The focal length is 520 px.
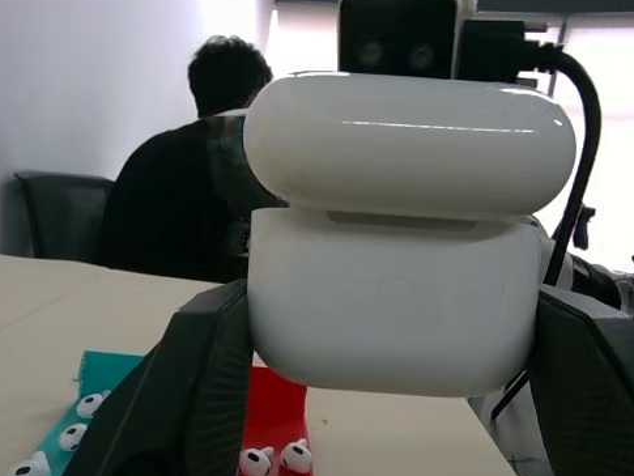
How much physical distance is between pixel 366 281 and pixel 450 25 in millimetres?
115

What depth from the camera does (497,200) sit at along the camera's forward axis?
3.05 inches

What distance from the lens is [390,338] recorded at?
0.084 m

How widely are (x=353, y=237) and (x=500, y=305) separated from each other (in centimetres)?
2.6

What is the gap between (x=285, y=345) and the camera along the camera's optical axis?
0.087 m

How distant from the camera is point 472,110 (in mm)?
76

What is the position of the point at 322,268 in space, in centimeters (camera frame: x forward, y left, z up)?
(8.6, -0.1, -0.5)

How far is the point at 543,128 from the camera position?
75mm

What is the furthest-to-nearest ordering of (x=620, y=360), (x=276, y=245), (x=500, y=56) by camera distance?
(x=500, y=56)
(x=276, y=245)
(x=620, y=360)

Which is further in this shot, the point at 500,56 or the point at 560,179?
the point at 500,56

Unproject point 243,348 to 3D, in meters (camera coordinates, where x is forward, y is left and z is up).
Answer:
(0.088, 0.012, -0.019)

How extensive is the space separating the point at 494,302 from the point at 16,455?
0.304 meters

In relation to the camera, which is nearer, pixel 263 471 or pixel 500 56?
pixel 500 56

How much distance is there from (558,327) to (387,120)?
0.043 m

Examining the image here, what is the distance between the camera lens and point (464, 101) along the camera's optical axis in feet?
0.252

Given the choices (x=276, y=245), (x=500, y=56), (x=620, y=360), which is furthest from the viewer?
(x=500, y=56)

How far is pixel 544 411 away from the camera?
0.083 meters

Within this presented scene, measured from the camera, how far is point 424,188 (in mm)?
78

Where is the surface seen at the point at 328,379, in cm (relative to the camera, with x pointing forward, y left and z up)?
(8.8, -0.2, -2.4)

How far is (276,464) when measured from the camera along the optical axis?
0.299m

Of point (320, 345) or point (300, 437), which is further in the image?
point (300, 437)

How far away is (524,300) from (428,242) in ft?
0.061
